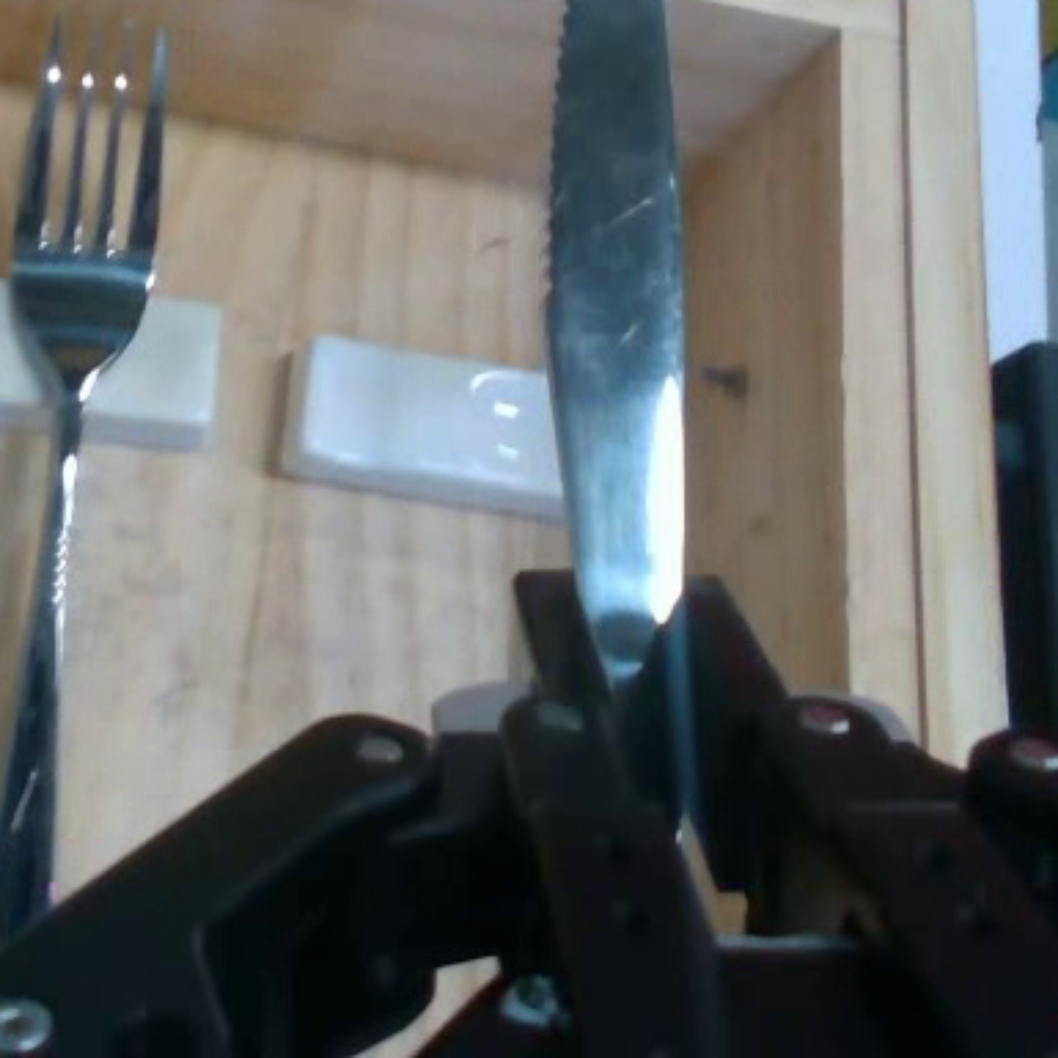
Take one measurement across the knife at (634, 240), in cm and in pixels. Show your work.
True span ≈ 1.3 cm
Opposite edges: (550, 240), (680, 240)
Span in pixels = 680 - 550 = 130 px
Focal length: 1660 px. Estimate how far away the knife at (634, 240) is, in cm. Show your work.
Depth = focal length × true span / span in pixels = 1660 × 1.3 / 130 = 16.6 cm
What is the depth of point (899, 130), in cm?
36.0
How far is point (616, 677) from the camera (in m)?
0.165
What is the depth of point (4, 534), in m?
0.377
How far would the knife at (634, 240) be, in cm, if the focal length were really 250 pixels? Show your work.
Depth = focal length × true span / span in pixels = 250 × 1.3 / 130 = 2.5 cm
